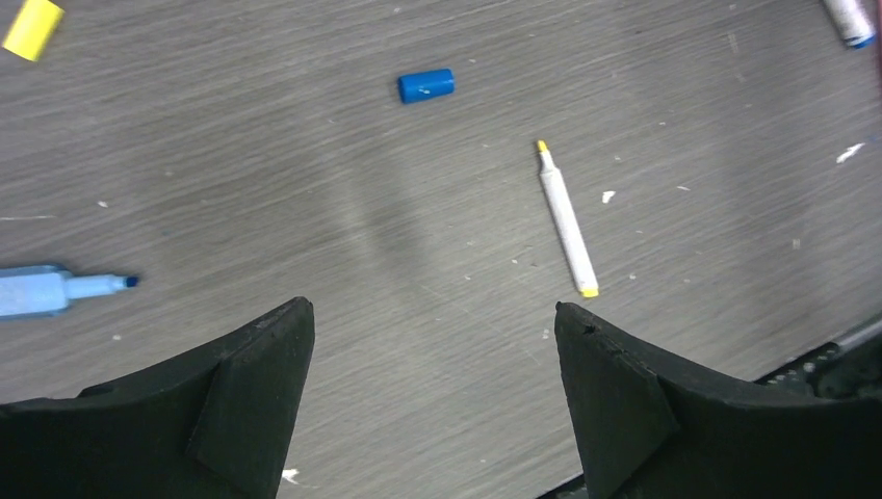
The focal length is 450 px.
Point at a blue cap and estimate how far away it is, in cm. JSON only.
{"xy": [426, 85], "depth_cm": 26.1}
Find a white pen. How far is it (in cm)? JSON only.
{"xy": [549, 174], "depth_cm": 29.4}
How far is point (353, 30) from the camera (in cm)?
26.0
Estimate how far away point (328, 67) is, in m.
0.26
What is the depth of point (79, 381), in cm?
24.3
